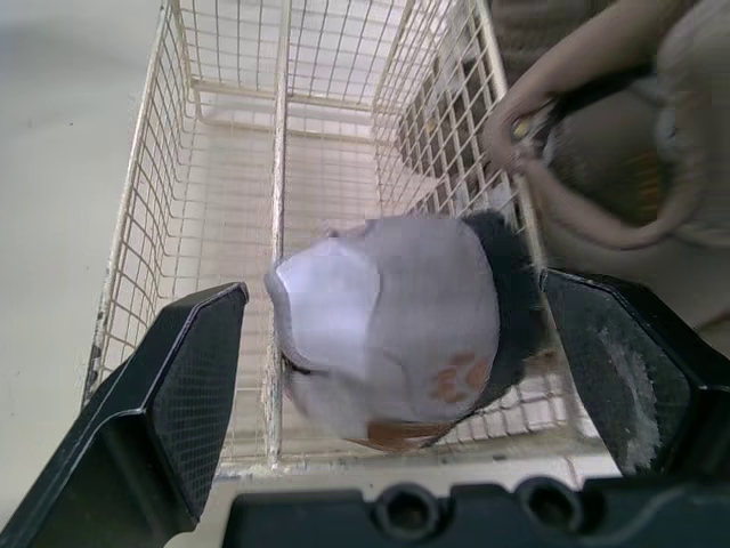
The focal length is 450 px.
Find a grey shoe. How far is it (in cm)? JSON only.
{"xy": [388, 331], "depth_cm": 9.6}
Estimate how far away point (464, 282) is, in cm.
10.2
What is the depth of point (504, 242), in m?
0.119
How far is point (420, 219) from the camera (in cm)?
11.3
